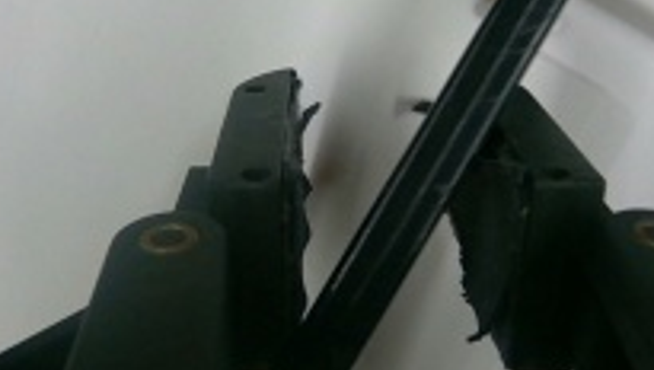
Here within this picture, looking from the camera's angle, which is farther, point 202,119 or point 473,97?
point 202,119

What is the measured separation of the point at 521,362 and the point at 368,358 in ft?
0.135

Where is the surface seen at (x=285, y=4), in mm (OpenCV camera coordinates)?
(-7, -32, 123)

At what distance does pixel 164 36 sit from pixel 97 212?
0.110ft

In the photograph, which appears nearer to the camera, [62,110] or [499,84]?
[499,84]

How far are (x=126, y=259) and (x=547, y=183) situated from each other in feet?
0.152

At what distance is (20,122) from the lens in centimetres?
12.4

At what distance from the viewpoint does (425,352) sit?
4.67 inches

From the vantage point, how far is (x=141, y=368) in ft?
0.197

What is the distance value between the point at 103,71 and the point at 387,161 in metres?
0.055

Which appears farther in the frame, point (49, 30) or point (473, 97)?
point (49, 30)

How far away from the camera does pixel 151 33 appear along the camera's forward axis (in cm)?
12.3

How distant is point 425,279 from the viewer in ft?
0.382

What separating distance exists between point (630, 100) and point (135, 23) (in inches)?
3.49

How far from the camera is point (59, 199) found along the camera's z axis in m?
0.124

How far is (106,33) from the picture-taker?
0.405ft

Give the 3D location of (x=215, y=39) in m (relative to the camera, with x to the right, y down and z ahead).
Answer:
(-0.020, -0.026, 0.123)

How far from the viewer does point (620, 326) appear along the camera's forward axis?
0.067m

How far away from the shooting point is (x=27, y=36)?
0.123m

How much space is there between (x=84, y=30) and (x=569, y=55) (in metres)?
0.087

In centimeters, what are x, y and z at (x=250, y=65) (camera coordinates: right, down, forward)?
(-1.4, -2.2, 12.3)
